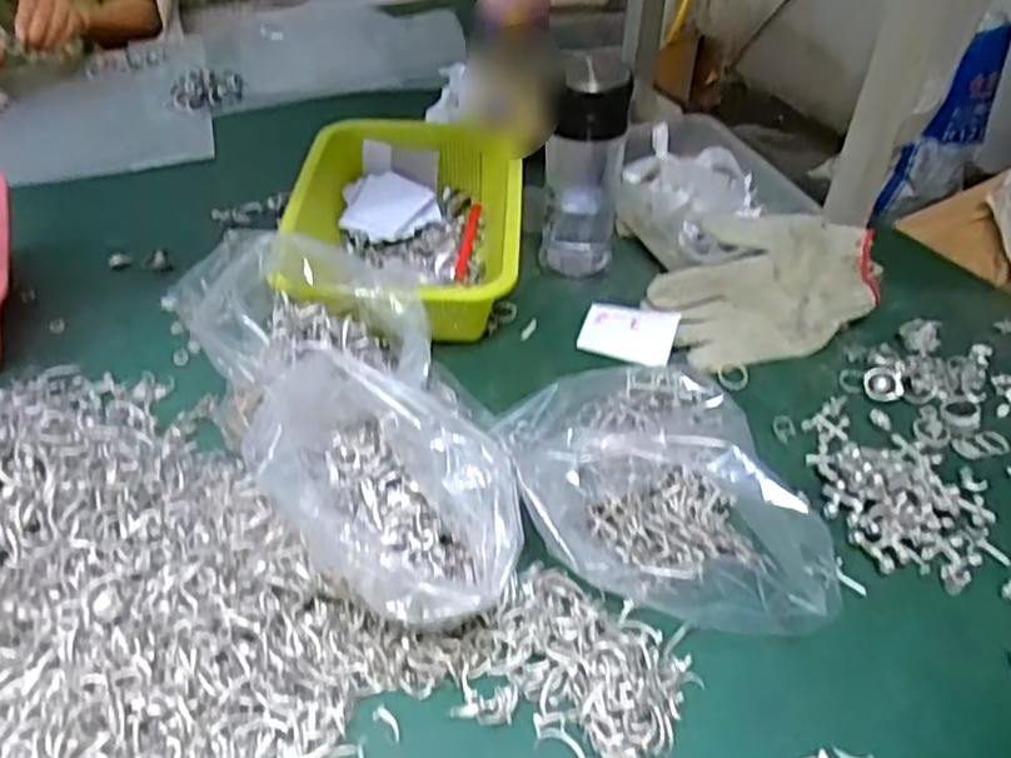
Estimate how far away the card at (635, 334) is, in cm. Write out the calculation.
Edges: (581, 325), (674, 342)
Real size ~ 7.8 cm
Size in pixels = sqrt((674 - 581)**2 + (342 - 325)**2) = 95 px
Focal length ~ 810 px
Distance = focal length * real size / size in pixels = 810 * 7.8 / 95 = 66.5 cm
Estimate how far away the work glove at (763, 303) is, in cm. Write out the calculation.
Edges: (649, 306), (875, 265)
Real size ~ 19.3 cm
Size in pixels = sqrt((875 - 649)**2 + (306 - 265)**2) = 230 px
Distance = focal length * real size / size in pixels = 810 * 19.3 / 230 = 68.0 cm
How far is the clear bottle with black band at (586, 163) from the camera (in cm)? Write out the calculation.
Edges: (597, 48), (568, 277)
Real size ~ 19.2 cm
Size in pixels = sqrt((597 - 568)**2 + (277 - 48)**2) = 231 px
Distance = focal length * real size / size in pixels = 810 * 19.2 / 231 = 67.3 cm
